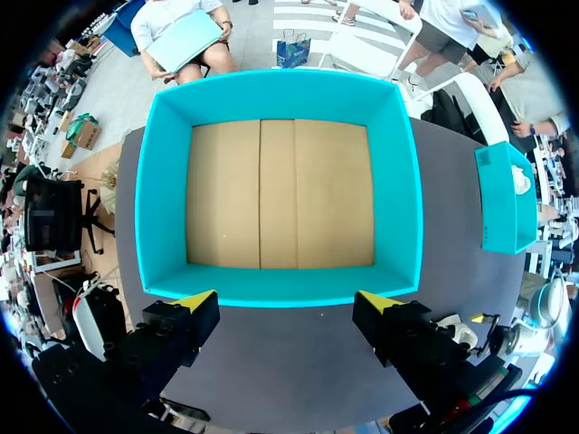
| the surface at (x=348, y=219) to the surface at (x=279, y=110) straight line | 23.3 cm |
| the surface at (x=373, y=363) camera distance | 34.1 cm |
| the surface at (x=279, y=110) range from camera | 30.1 cm |
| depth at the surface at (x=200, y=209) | 33.1 cm |
